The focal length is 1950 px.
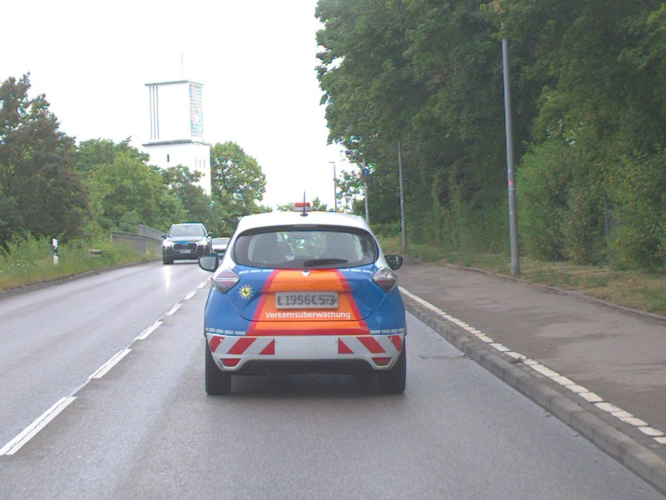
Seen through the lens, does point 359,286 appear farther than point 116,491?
Yes

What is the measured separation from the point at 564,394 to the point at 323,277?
6.89 feet

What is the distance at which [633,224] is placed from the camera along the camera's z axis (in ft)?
107

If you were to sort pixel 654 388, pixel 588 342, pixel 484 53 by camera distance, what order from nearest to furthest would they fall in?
pixel 654 388, pixel 588 342, pixel 484 53

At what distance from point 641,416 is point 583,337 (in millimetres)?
8255

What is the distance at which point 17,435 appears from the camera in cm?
1366

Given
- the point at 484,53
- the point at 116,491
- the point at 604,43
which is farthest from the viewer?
the point at 484,53

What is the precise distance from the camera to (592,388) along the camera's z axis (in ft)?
51.3

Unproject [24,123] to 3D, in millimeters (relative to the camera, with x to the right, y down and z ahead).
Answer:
(-10285, -4207, 65056)

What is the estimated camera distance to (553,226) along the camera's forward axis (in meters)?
43.5

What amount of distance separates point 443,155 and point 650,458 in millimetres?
62619

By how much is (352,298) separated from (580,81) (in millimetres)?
25878

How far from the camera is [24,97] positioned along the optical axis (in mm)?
64513

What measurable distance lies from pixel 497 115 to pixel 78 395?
35.7m

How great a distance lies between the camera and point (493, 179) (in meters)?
64.8

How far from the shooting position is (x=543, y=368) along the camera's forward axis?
17778 mm

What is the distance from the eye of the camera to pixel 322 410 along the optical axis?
606 inches

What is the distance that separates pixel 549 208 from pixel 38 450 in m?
32.0

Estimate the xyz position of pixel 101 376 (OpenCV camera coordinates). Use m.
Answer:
(-2.23, 1.21, 18.77)

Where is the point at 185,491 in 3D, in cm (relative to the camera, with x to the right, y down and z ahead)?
(-82, 132, 1079)

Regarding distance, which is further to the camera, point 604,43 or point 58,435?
point 604,43

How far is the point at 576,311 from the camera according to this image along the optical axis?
26.3 meters

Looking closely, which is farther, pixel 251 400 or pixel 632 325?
pixel 632 325
